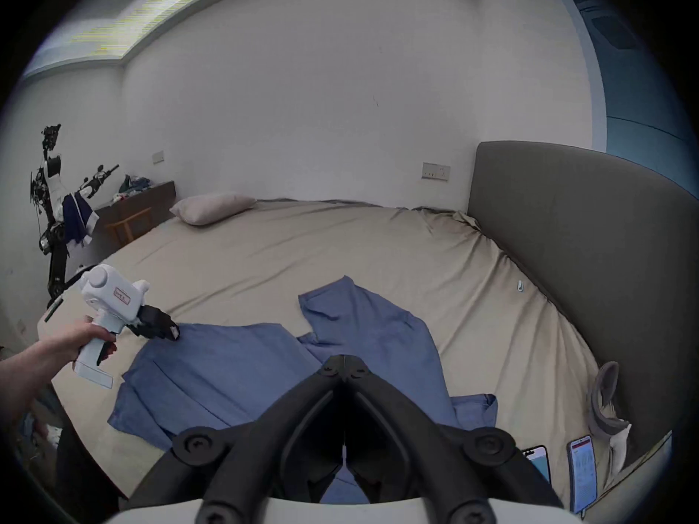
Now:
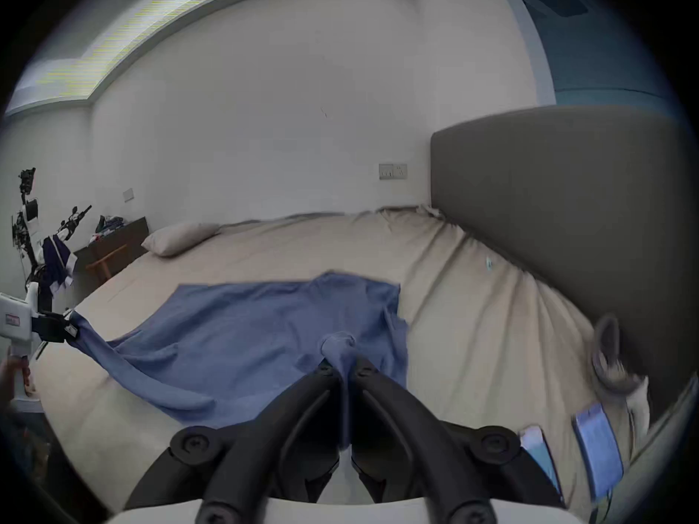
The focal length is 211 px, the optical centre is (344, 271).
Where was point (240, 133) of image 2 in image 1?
[286, 110]
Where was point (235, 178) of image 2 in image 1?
[275, 154]
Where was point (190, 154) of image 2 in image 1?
[229, 123]
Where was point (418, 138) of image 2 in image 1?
[465, 144]
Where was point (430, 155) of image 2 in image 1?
[473, 163]
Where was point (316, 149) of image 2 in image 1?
[363, 138]
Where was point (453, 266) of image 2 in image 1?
[490, 284]
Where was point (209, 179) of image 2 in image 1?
[247, 151]
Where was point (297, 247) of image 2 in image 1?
[339, 237]
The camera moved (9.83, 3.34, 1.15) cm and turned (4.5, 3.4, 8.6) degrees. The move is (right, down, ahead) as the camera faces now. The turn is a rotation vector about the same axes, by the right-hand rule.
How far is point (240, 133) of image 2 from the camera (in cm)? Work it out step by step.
In image 1: (286, 110)
Lens distortion: too large to triangulate
Depth ~ 104.9 cm
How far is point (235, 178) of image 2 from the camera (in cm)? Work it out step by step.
In image 1: (275, 154)
Lens distortion: too large to triangulate
Depth ~ 118.5 cm
